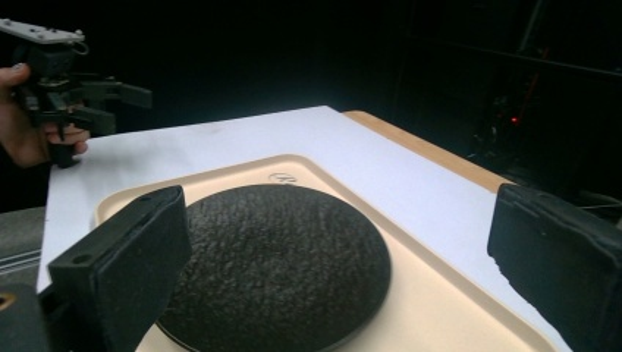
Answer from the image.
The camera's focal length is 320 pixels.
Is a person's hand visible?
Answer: Yes, at the left edge.
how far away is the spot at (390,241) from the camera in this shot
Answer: 0.333 meters
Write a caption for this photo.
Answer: A round, dark, textured plate rests on a cream tray on a white table.
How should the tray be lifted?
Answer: Keep it level, gripping opposite edges.
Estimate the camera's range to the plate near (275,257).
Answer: 0.291 meters
